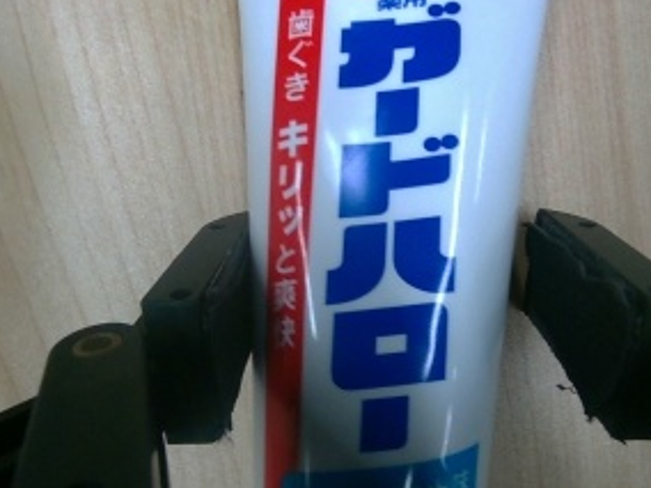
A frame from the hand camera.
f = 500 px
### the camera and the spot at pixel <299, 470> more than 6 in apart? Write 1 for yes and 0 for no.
0

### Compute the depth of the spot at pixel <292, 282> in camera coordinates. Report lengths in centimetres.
7.5 cm

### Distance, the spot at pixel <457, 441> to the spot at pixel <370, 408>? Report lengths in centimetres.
1.5 cm

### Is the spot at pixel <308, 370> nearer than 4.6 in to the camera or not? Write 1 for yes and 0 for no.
1

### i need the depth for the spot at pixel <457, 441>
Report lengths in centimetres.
7.1 cm

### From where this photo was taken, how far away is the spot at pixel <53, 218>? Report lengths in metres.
0.110 m

